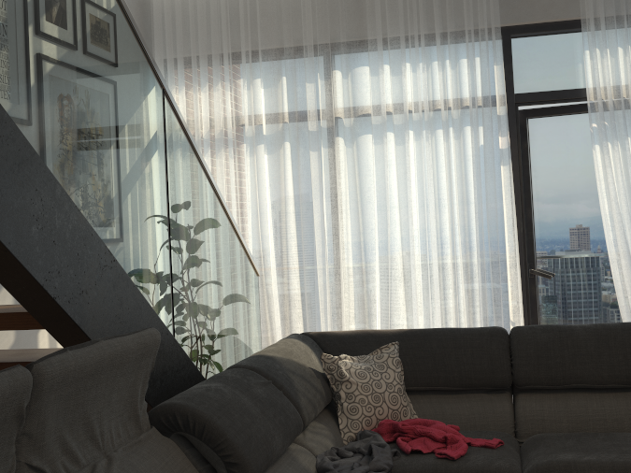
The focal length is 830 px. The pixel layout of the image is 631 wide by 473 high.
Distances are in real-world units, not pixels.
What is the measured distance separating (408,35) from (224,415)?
3.43 meters

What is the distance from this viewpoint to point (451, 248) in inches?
202

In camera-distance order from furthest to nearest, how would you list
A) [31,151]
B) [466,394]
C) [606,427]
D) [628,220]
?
1. [628,220]
2. [466,394]
3. [606,427]
4. [31,151]

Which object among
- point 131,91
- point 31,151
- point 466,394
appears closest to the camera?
point 31,151

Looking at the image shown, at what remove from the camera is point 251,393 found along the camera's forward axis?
2.70 m

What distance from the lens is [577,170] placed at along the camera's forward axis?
5.40 m

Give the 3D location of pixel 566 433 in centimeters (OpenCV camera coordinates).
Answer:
(97, 76, 322)

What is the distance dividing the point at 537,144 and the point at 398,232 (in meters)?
1.13

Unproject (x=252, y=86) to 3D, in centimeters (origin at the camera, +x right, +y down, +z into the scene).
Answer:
(-42, -100, 552)

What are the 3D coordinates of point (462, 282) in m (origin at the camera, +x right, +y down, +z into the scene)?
(0.91, 0.29, 5.15)

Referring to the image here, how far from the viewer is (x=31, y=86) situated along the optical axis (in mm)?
2086

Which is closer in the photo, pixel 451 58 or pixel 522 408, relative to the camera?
pixel 522 408

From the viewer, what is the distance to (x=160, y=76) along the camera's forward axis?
287cm

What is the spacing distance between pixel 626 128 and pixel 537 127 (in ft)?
2.38

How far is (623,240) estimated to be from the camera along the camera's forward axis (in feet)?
15.7

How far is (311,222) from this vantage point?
17.9 feet

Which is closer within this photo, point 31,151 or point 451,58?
point 31,151

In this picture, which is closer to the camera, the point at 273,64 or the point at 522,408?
the point at 522,408

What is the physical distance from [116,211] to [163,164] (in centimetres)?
41

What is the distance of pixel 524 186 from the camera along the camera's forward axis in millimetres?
5487

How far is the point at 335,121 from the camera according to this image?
17.8 ft

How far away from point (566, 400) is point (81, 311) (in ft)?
6.88

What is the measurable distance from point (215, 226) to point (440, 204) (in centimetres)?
227
